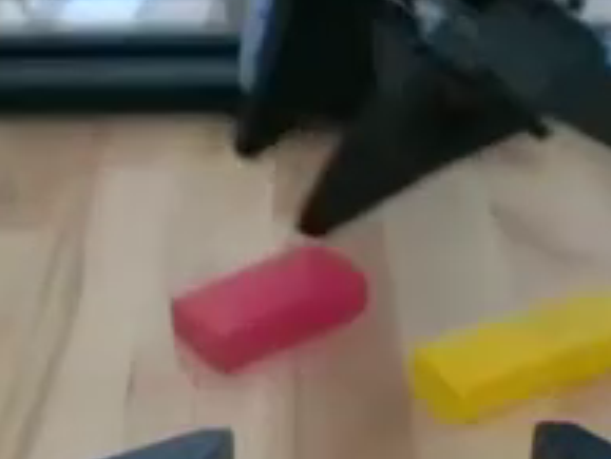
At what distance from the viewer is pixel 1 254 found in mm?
389

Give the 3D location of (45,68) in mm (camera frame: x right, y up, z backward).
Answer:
(-131, 81, -520)

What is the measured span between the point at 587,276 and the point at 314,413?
0.127m

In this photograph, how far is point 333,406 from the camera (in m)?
0.313

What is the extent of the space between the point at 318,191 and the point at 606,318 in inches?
4.02

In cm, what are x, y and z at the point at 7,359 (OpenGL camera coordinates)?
(-9.8, -4.3, -33.3)

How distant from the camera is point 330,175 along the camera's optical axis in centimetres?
31.2

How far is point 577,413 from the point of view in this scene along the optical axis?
310 millimetres

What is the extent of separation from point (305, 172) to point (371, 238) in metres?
0.062

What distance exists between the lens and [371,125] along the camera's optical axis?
11.79 inches

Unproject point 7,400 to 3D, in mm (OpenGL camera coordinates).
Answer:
(-93, -53, -315)

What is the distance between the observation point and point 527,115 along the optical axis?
31.0 centimetres

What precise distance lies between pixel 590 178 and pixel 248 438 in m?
0.219

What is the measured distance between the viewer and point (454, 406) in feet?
1.000

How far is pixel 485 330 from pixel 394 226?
0.093m

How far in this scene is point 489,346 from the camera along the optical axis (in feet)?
1.042

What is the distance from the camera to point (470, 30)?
0.258 meters
